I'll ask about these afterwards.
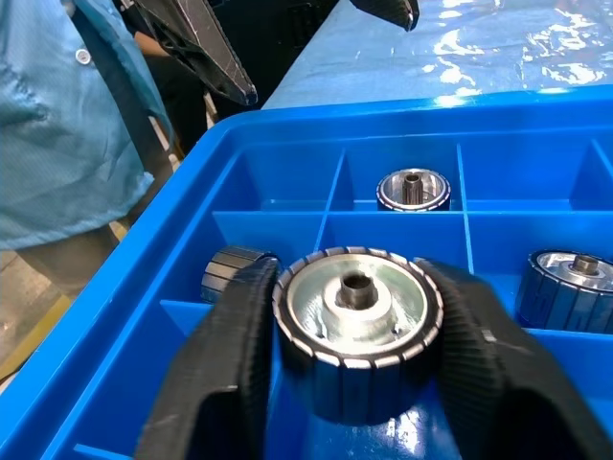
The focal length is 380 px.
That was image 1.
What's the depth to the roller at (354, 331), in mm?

From where the picture was taken, the roller at (354, 331) is about 72 millimetres away.

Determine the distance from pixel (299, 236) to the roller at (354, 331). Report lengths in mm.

Pixel (299, 236) and the roller at (354, 331) sit about 90 millimetres from each other.

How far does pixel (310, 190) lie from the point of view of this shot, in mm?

Relative to the camera, pixel (310, 190) sits at a depth of 201 millimetres.

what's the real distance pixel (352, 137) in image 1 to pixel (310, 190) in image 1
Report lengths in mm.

The distance of pixel (352, 137) in image 1 from pixel (310, 190) in image 1 is about 36 millimetres.

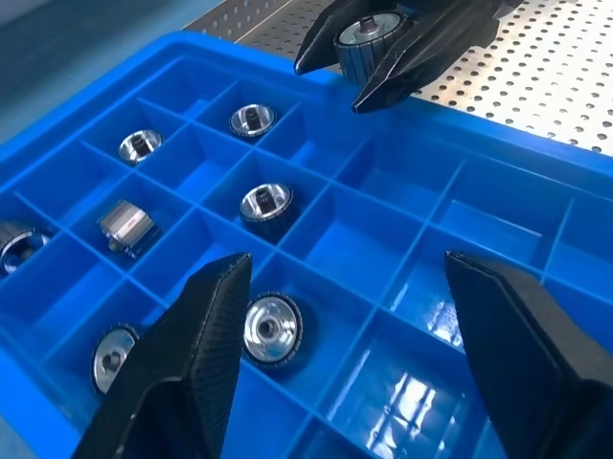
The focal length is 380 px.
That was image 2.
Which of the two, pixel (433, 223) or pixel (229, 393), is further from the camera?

Ranking pixel (433, 223) and pixel (229, 393) by depth, the farther comes out as pixel (433, 223).

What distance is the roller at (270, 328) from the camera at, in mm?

The distance from the camera to the roller at (270, 328) is 175 millimetres.

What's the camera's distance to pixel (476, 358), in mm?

The estimated depth of pixel (476, 358) from the camera is 84 millimetres.

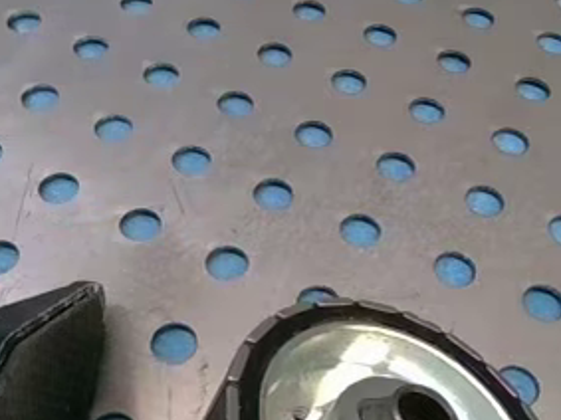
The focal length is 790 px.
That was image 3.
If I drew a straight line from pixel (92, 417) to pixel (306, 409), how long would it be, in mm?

distance from pixel (92, 417) to pixel (306, 409) is roughly 34 millimetres

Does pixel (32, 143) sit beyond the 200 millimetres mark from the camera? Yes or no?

No.

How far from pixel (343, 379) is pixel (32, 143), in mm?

Measured point to point, pixel (32, 143) and pixel (343, 379) are 72 millimetres apart.

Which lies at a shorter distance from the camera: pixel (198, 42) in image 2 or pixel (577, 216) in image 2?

Between pixel (577, 216) in image 2 and pixel (198, 42) in image 2, the nearer to the camera turns out to be pixel (577, 216) in image 2.

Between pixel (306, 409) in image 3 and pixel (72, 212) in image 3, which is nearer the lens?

Between pixel (72, 212) in image 3 and pixel (306, 409) in image 3, the one closer to the camera is pixel (306, 409) in image 3.

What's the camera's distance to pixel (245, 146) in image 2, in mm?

Pixel (245, 146) in image 2 is at a depth of 232 millimetres.

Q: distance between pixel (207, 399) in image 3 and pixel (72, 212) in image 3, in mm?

The real-world distance between pixel (207, 399) in image 3 and pixel (72, 212) in image 3 is approximately 38 millimetres.

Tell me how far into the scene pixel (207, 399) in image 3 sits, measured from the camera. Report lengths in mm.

Pixel (207, 399) in image 3 sits 104 millimetres from the camera.

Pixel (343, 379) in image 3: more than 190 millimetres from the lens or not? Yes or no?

No.

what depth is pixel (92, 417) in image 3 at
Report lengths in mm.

Pixel (92, 417) in image 3 is at a depth of 100 millimetres.

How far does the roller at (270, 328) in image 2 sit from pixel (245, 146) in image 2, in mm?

The 3D distance between pixel (245, 146) in image 2 and the roller at (270, 328) in image 2 comes to 115 millimetres.

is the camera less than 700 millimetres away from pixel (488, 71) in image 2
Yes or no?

Yes.

